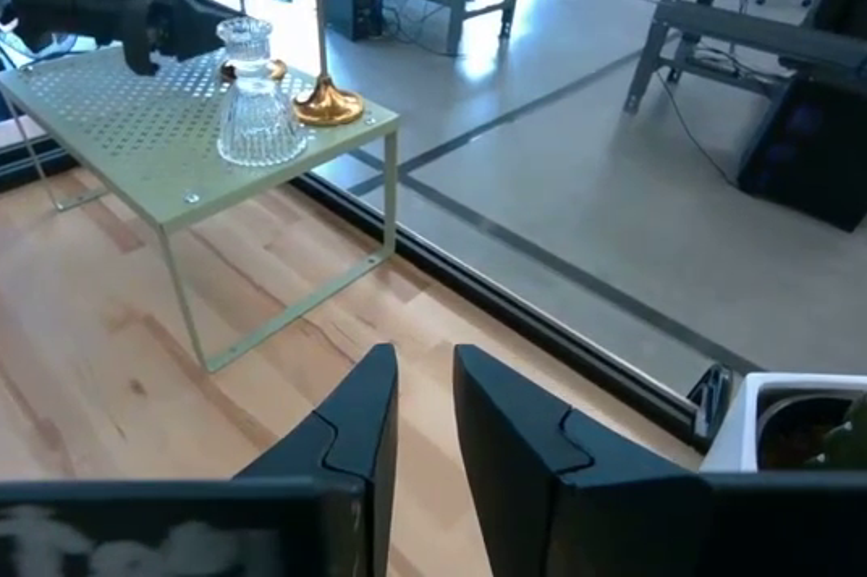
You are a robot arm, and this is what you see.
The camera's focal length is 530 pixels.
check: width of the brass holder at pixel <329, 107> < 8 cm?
yes
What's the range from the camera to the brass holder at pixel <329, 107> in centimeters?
44.8 cm.
